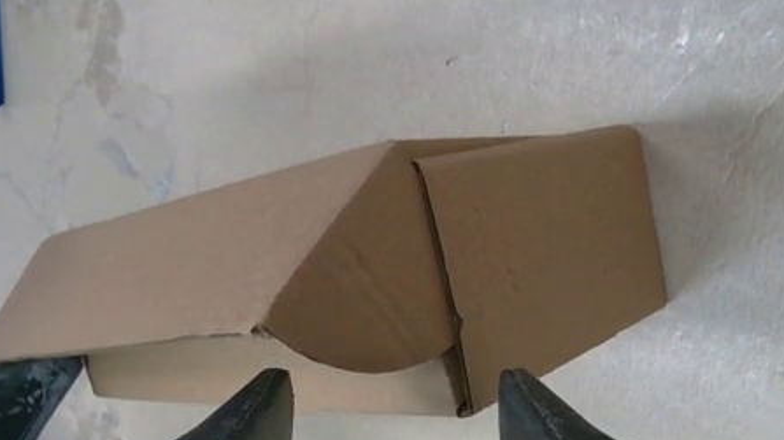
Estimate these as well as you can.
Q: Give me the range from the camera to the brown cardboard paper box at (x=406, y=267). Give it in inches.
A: 5.8 in
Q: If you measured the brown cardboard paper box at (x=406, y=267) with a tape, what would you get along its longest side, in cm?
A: 21.5 cm
